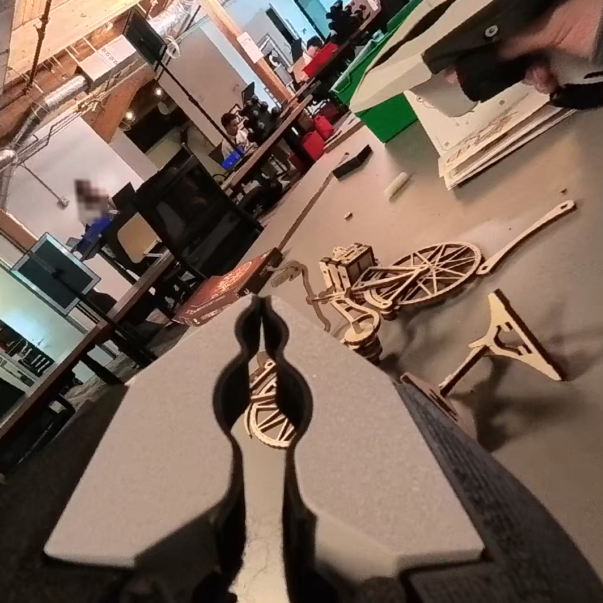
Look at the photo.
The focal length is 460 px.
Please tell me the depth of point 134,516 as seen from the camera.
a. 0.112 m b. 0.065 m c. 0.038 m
b
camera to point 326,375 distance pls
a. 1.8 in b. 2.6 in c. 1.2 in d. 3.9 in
d
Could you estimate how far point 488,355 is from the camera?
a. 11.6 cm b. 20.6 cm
b
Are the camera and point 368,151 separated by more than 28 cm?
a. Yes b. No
a
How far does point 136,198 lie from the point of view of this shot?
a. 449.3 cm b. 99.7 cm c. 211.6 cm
c
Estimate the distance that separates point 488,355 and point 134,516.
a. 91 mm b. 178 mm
b
